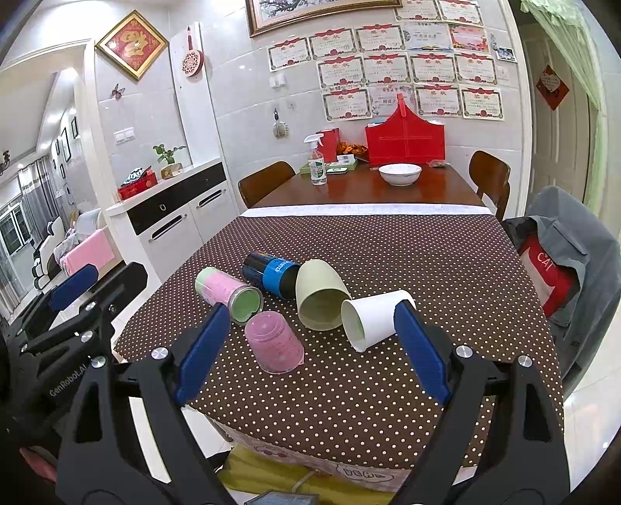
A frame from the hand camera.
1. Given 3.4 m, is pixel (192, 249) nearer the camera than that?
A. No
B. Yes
B.
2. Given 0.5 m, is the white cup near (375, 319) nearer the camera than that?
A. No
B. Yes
B.
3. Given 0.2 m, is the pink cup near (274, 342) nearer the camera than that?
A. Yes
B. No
B.
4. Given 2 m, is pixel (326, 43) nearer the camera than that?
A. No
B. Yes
B.
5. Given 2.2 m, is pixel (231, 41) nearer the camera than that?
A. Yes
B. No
A.
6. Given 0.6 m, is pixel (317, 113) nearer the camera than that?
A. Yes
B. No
B.
